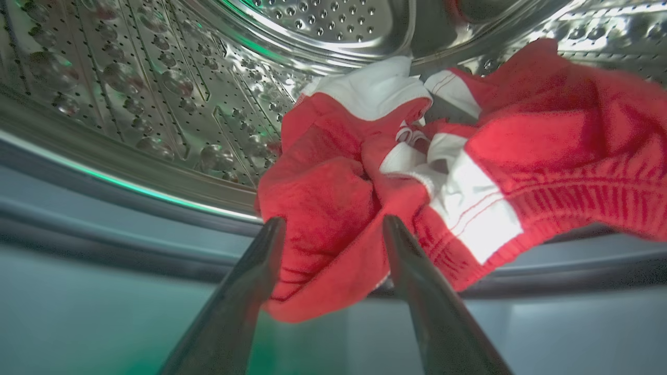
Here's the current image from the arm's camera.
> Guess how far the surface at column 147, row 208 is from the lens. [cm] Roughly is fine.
13 cm
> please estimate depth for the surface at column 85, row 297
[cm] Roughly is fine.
9 cm
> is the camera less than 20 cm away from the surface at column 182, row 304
yes
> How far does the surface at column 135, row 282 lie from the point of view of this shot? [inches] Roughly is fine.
4 in
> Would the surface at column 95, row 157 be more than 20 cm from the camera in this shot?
no
